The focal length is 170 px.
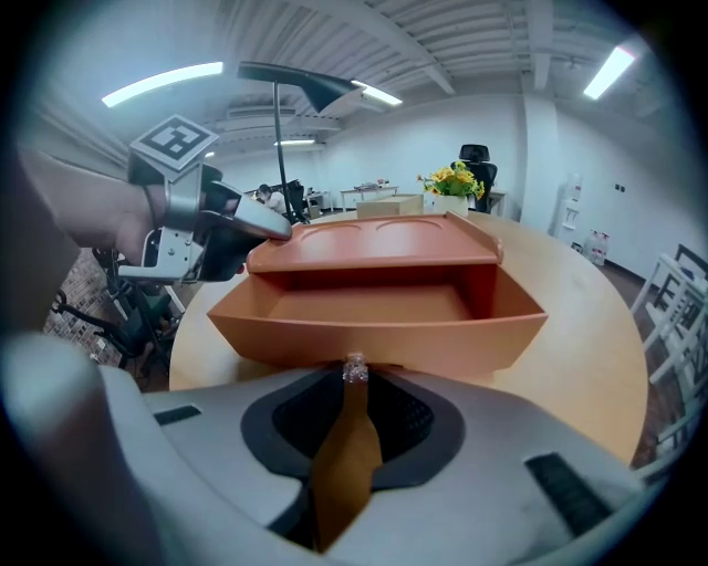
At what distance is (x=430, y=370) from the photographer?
4.45 inches

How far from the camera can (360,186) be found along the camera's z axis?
11.429ft

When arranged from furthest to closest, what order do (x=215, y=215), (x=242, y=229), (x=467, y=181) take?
1. (x=467, y=181)
2. (x=242, y=229)
3. (x=215, y=215)

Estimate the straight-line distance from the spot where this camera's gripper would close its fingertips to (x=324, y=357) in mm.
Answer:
21

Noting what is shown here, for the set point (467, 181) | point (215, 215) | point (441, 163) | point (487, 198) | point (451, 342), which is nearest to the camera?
point (451, 342)

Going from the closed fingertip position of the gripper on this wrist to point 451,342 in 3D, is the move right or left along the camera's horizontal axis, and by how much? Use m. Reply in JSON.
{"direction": "right", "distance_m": 0.071}

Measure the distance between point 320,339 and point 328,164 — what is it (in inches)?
249.68

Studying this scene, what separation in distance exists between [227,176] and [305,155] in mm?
2757

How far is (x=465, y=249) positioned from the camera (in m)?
0.14

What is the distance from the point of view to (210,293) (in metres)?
0.26

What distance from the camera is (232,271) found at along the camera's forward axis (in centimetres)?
18.6

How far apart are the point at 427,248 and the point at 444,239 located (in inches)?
1.30

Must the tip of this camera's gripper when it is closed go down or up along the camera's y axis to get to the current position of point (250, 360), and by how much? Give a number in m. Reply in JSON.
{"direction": "down", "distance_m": 0.025}

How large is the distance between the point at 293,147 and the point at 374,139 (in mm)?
2697

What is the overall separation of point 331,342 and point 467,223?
193 mm

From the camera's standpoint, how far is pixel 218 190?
4.89 inches

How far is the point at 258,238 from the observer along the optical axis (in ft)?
0.63

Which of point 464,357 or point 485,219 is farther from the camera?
point 485,219

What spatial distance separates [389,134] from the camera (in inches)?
127.50

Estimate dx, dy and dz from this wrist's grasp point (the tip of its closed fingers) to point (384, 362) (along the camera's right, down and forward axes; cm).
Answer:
(2.7, 0.5, 0.6)

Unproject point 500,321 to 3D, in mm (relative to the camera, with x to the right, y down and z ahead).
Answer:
(94, 26, 87)

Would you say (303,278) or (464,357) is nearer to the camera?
(464,357)

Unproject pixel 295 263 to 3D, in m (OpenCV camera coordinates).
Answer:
(-0.056, -0.017, 0.150)

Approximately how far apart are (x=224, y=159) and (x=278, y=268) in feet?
19.56

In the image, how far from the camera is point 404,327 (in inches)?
3.84

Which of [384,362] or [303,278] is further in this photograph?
[303,278]

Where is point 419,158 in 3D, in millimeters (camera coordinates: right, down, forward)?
(1443, -2794, 3134)
